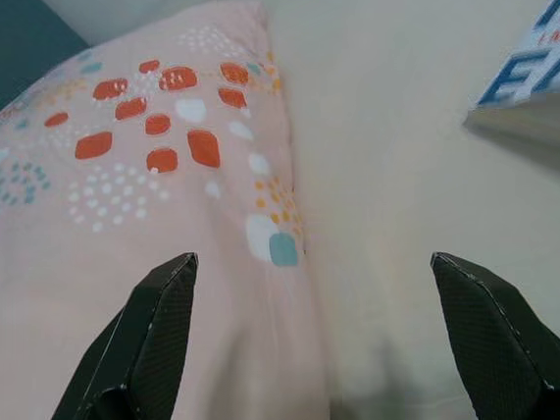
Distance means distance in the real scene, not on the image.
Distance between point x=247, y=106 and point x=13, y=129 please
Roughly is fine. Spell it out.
twenty-one centimetres
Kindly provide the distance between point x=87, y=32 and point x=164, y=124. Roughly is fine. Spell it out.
seventy-seven centimetres
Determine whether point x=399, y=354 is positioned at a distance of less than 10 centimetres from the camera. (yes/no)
no
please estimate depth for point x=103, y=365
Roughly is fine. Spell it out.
seven centimetres
